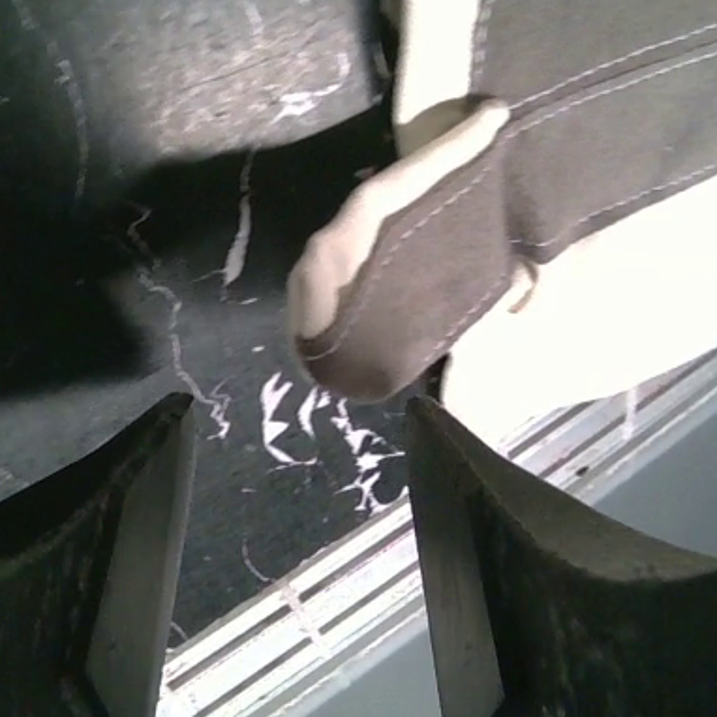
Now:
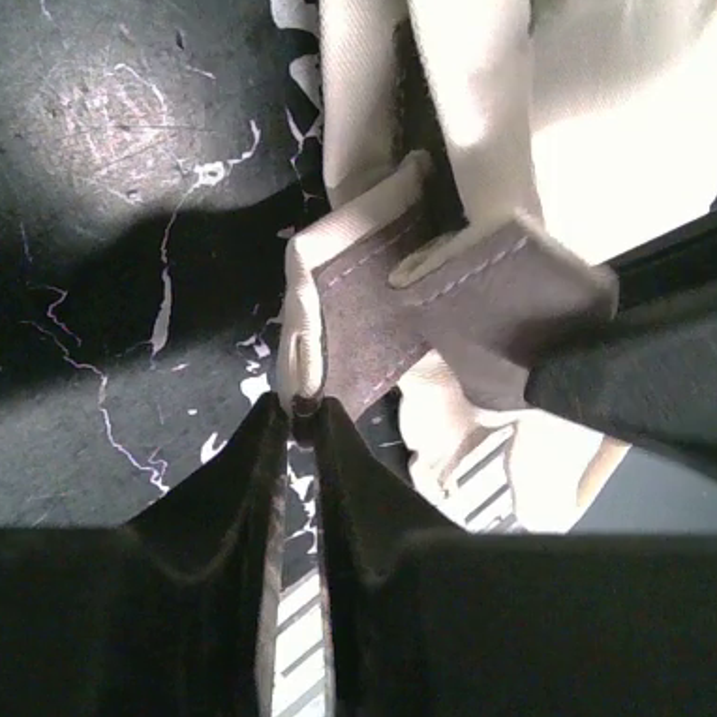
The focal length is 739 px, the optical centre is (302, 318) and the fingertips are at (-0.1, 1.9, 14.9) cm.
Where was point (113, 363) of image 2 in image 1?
[187, 288]
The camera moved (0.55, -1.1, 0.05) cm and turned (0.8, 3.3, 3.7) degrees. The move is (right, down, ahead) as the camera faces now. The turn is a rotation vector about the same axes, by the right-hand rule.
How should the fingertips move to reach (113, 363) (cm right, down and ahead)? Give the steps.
In image 1: (187, 288)
Lens distortion: small
Corrected for the turn = (187, 288) rotated by (-0.8, -3.3, -3.7) degrees = (142, 307)
Shift in y = 307 − 363 = -56 px
Pixels from centre = 307 − 318 = -11 px
Depth = (focal length × move down − pixels from centre × move ahead) / shift = (739 × (-1.1) − (-11) × 0.05) / (-56) = (-812.9 − (-0.55)) / (-56) = -812.35 / (-56) = 14.5 cm
Right of the camera = (x − centre x) × depth / focal length = (113 − 302) × 14.5 / 739 = -3.7 cm
Down from the camera = (y − centre y) × depth / focal length = (363 − 318) × 14.5 / 739 = 0.9 cm
Offset = (right, down, depth) − fingertips = (-3.7, 0.9, 14.5) − (-0.1, 1.9, 14.9) = (-3.6, -1.0, -0.4) cm
Is that point where the fingertips would close? maybe
